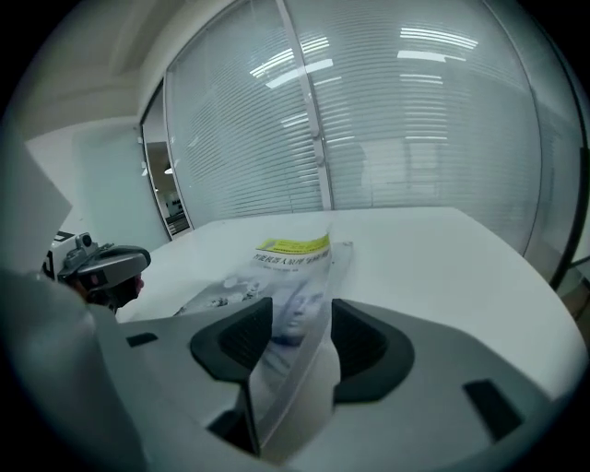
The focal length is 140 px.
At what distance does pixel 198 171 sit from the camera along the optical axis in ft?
2.376

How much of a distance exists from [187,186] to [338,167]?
1012 millimetres

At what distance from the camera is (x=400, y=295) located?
0.458 ft

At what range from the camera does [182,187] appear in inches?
33.38

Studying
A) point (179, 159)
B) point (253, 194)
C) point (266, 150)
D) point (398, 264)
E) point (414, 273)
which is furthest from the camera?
point (179, 159)

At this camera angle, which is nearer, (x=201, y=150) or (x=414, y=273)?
(x=414, y=273)

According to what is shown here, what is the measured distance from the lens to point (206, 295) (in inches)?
6.57

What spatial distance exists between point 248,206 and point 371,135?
0.616 m

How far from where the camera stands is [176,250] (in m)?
0.431

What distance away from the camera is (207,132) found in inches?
23.33

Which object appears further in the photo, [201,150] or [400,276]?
[201,150]

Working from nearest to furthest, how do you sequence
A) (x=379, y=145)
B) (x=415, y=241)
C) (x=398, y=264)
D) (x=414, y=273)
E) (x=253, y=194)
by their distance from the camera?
1. (x=414, y=273)
2. (x=398, y=264)
3. (x=415, y=241)
4. (x=379, y=145)
5. (x=253, y=194)

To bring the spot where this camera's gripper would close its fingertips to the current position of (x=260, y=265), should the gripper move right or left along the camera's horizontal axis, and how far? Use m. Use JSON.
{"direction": "left", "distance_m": 0.057}

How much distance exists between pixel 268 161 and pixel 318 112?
0.915 feet

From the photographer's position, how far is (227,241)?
407 millimetres

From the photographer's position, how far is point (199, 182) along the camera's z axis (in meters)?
0.758

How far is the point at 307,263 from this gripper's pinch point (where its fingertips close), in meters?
0.109

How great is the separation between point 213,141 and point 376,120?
76.8 cm

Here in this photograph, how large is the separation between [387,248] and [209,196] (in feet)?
3.072

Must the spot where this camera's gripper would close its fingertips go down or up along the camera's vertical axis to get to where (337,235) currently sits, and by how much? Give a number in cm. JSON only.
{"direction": "up", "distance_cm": 4.4}

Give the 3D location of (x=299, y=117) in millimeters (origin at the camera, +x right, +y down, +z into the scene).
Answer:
(-1, -424, 433)

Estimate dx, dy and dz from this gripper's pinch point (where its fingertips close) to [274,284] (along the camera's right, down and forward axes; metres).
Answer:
(-0.027, 0.018, 0.073)

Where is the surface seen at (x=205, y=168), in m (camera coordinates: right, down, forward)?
(-0.559, -0.377, 0.696)

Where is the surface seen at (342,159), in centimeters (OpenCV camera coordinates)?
(15.1, -25.0, 44.5)

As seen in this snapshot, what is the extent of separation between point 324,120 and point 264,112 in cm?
26.0

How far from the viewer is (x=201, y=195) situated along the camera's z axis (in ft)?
2.626

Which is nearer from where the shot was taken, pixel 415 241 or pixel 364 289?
pixel 364 289
